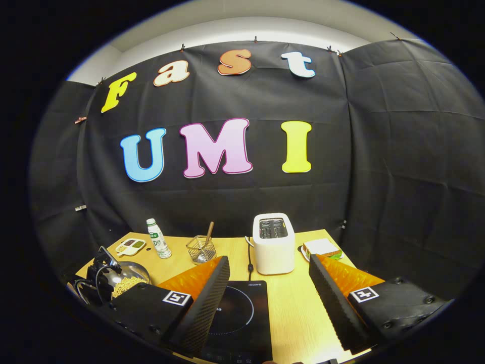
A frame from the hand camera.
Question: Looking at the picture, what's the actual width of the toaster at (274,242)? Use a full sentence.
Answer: The breadth of the toaster at (274,242) is about 11.4 centimeters.

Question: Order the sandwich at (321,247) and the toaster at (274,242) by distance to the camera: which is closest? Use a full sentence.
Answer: From the camera's viewpoint, the closer of the sandwich at (321,247) and the toaster at (274,242) is the toaster.

